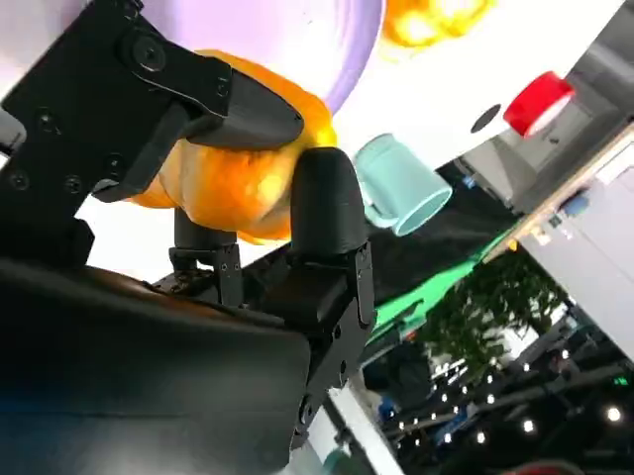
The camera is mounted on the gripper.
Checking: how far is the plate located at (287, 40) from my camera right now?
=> 0.24 meters
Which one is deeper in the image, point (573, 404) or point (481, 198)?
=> Point (573, 404)
